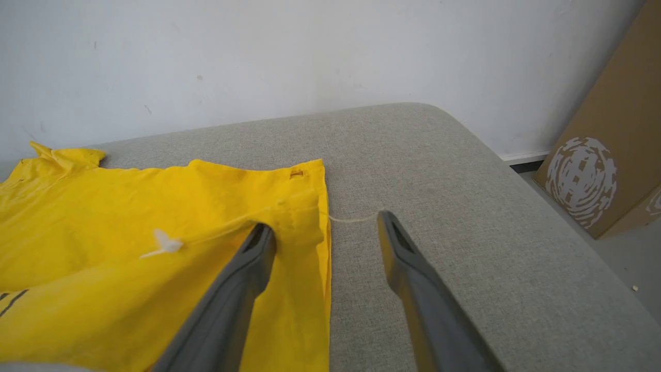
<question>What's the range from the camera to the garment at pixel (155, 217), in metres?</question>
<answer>0.256 metres</answer>
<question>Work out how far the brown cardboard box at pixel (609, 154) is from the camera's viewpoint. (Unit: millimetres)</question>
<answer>562 millimetres</answer>
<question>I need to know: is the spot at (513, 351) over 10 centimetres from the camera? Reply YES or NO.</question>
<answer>YES</answer>
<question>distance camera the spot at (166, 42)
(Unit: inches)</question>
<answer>17.0 inches</answer>
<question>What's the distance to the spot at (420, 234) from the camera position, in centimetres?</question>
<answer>24.1 centimetres</answer>
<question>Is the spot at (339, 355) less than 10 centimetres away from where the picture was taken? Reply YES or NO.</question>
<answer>NO</answer>
